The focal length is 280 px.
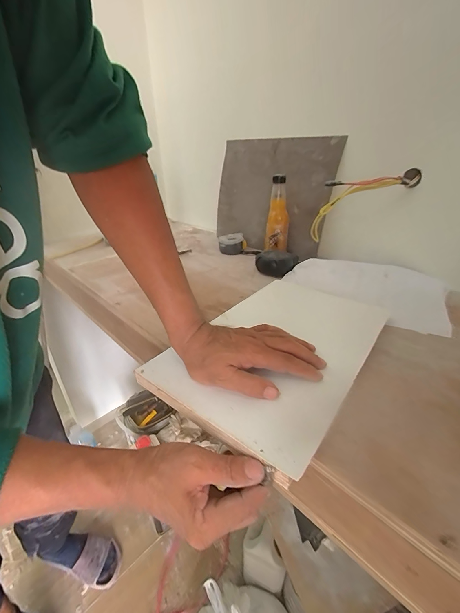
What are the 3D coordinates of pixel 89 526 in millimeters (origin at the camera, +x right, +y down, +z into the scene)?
(-431, 677, 863)

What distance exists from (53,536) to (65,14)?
0.981 m

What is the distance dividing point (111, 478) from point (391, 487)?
23.8 centimetres

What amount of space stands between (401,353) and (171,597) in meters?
0.881

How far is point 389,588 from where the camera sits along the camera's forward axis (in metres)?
0.250

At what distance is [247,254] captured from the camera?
738 millimetres

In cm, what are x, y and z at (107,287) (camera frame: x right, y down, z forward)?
(-25.5, -4.0, 58.6)

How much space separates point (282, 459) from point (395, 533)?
102 mm

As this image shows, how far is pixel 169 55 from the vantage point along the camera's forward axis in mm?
827

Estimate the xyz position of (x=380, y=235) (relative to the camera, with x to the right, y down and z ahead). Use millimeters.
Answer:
(361, -171, 675)

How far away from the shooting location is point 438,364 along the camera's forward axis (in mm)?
373

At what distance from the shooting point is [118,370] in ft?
3.923

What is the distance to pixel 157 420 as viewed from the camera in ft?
3.126

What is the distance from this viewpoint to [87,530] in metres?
0.850

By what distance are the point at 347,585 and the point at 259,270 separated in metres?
0.672

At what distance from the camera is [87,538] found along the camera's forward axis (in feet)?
2.676

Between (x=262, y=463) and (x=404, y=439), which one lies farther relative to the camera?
(x=404, y=439)

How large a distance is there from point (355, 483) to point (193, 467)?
14.1cm

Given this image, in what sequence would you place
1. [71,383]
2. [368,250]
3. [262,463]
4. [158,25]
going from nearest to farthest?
[262,463], [368,250], [158,25], [71,383]

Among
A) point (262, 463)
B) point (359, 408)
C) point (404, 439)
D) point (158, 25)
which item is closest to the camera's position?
point (262, 463)

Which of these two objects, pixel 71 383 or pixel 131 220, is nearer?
pixel 131 220

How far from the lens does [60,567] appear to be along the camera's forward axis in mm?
754

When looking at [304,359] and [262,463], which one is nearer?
[262,463]
